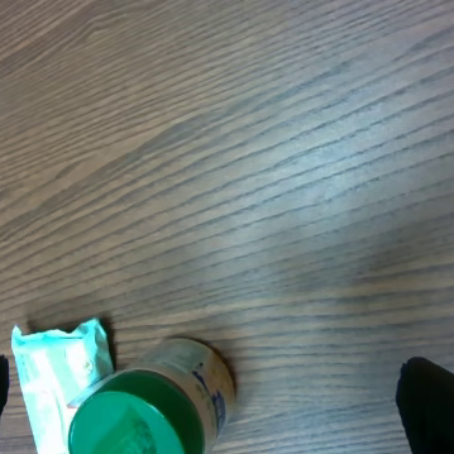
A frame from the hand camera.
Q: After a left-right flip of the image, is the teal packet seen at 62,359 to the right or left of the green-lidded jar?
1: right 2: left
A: 1
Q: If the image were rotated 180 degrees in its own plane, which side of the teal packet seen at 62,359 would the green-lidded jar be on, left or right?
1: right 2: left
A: 2
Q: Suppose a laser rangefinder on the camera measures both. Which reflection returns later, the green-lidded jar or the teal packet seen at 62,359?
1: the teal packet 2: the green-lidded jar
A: 1
